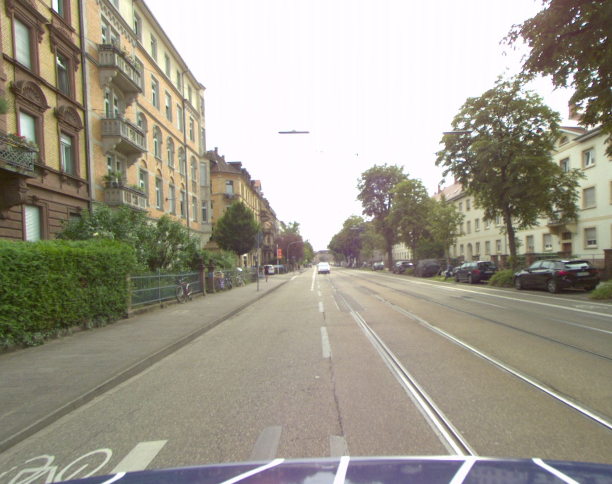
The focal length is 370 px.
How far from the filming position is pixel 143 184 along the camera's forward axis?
27.5 meters

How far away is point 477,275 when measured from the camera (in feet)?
71.6

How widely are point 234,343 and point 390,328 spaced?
11.9 feet

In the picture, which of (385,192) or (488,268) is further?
(385,192)

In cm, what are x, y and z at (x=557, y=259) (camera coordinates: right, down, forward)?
(1819, 123, 2496)

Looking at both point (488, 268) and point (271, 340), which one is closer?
point (271, 340)

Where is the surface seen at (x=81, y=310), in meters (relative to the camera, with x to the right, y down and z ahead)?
(-5.12, 1.62, 9.22)

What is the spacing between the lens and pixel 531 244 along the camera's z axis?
34.1 meters

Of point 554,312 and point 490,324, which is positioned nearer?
point 490,324

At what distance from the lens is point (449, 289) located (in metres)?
18.5

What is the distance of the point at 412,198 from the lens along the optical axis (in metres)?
39.5

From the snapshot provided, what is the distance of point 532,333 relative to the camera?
290 inches

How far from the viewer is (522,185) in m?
17.6

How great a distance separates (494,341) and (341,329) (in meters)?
3.54

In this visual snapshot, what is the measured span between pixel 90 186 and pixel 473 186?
21.0 m

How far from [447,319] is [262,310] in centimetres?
727

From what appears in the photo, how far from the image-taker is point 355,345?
717 cm

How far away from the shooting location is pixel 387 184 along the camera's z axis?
4803 centimetres

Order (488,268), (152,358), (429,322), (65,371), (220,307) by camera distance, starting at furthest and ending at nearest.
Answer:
(488,268)
(220,307)
(429,322)
(152,358)
(65,371)

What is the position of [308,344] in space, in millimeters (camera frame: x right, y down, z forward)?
(97, 2121, 7594)

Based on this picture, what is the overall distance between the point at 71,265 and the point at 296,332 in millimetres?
5235

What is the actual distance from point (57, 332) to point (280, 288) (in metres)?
19.7

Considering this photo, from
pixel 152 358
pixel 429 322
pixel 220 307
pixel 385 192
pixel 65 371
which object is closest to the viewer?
pixel 65 371
